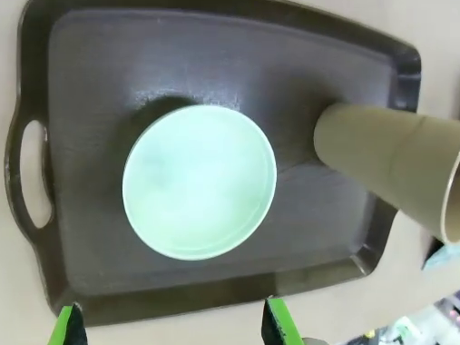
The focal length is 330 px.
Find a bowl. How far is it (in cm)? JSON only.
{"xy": [199, 182], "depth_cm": 24.9}
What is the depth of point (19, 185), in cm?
21.5
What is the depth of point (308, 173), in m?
0.322
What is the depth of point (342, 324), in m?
0.466
